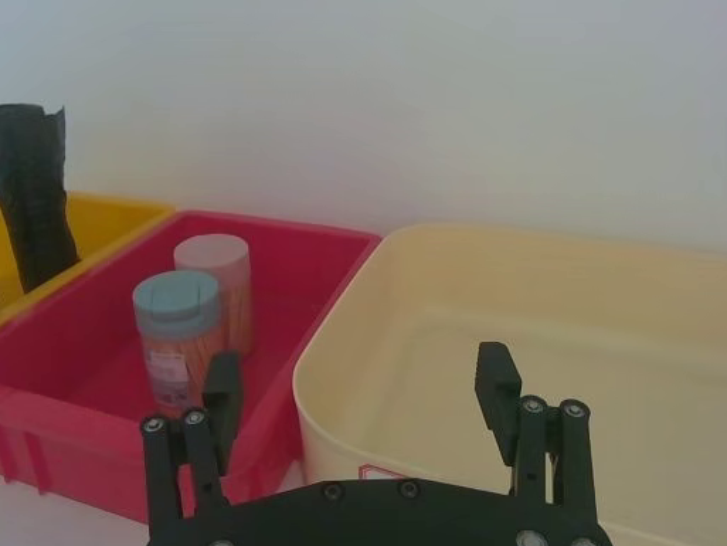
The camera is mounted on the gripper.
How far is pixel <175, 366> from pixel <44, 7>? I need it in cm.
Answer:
35.9
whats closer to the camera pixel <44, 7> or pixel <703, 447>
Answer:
pixel <703, 447>
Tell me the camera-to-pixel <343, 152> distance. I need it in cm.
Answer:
44.3
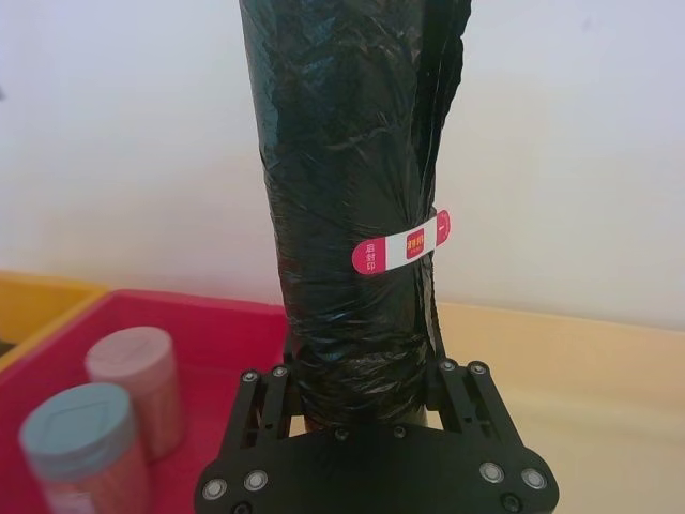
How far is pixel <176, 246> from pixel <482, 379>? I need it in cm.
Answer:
31.0
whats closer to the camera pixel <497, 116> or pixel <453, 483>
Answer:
pixel <453, 483>
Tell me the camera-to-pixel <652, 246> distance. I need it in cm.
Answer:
28.9
